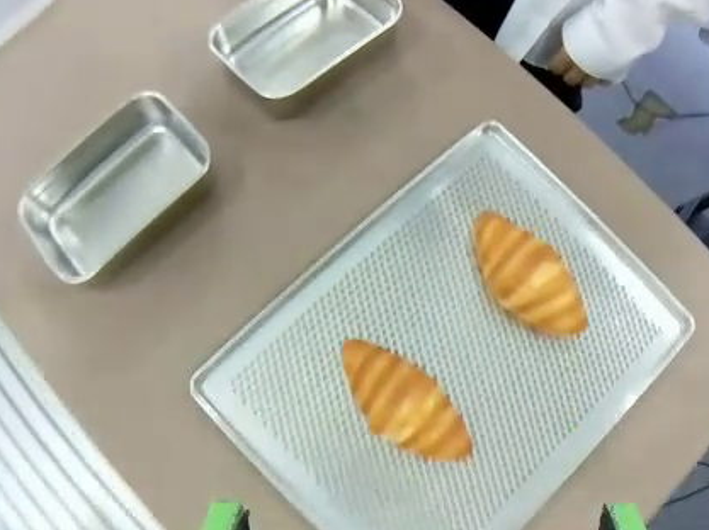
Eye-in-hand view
The perforated tray at pixel (419, 525) vs the golden croissant at pixel (408, 410): smaller in real life is the golden croissant.
The vertical direction in the picture that takes the perforated tray at pixel (419, 525) to the golden croissant at pixel (408, 410) is up.
